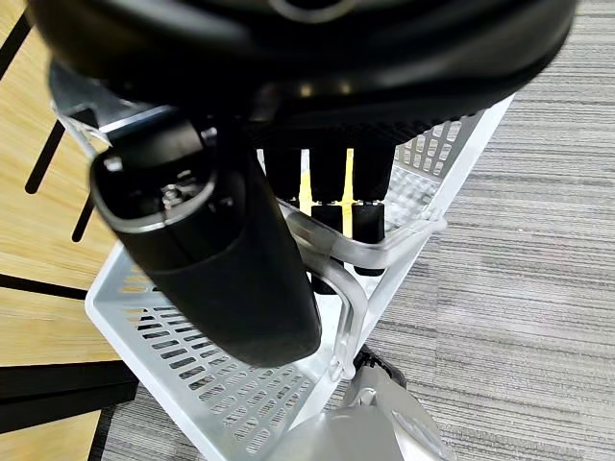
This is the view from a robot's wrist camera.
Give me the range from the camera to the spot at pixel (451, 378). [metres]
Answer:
I'd estimate 0.551 metres.
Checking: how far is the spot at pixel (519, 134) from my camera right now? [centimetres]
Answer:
About 68.1 centimetres.
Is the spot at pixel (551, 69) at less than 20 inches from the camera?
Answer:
no
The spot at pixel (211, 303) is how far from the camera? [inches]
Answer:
It's about 2.7 inches away.
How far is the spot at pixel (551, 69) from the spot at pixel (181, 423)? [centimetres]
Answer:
Somewhere around 103.8 centimetres.
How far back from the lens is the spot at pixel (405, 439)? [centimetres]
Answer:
The camera is 18.7 centimetres from the spot at pixel (405, 439).
